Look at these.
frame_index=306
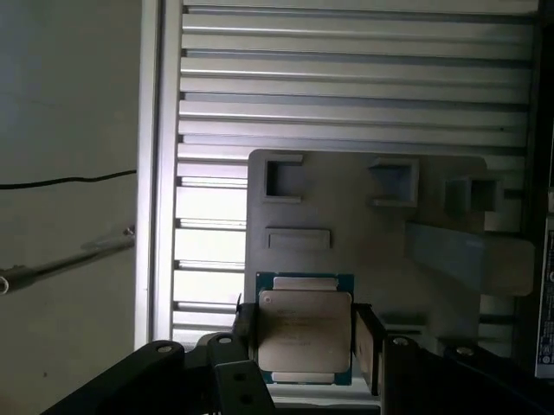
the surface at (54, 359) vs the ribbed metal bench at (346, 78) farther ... the surface at (54, 359)
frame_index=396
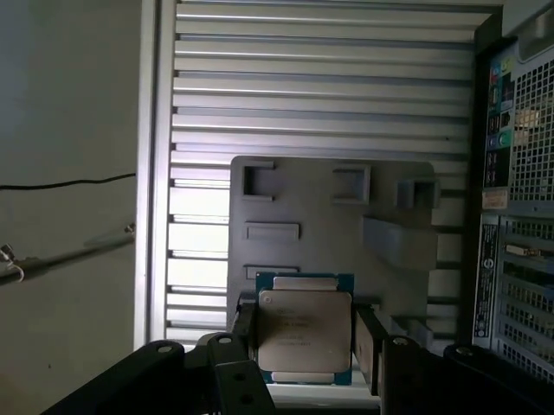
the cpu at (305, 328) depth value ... 15.6 cm
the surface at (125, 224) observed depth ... 120.9 cm
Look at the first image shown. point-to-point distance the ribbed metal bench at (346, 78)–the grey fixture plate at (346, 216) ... 12.7 cm
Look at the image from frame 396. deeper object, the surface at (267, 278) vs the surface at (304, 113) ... the surface at (304, 113)
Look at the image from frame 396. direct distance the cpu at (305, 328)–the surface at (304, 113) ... 26.8 cm
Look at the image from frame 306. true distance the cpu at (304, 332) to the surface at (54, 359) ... 137.8 cm
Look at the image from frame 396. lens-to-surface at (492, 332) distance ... 35.3 cm
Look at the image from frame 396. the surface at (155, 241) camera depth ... 38.0 cm
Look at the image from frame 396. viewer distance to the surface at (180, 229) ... 37.8 cm
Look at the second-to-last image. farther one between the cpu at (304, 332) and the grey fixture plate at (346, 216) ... the grey fixture plate
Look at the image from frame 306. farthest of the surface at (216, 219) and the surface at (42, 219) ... the surface at (42, 219)
